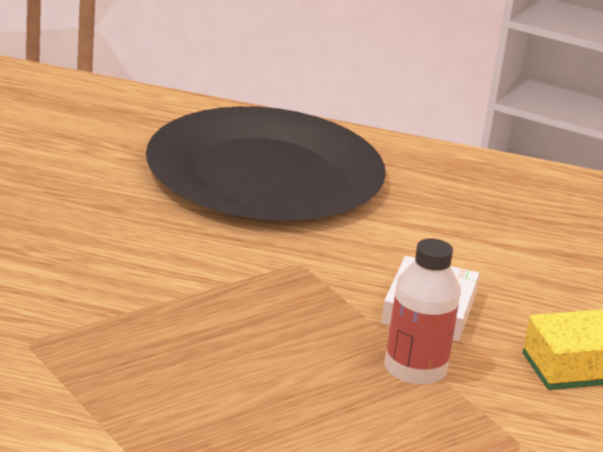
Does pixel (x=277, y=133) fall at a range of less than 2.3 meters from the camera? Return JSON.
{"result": true}
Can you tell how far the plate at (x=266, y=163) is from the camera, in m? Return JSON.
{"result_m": 1.72}
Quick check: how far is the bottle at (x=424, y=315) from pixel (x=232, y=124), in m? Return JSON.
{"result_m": 0.47}
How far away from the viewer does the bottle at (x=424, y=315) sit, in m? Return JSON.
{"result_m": 1.38}
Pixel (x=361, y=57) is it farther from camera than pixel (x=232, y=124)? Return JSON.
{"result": true}
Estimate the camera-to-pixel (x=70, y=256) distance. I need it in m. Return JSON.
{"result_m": 1.54}
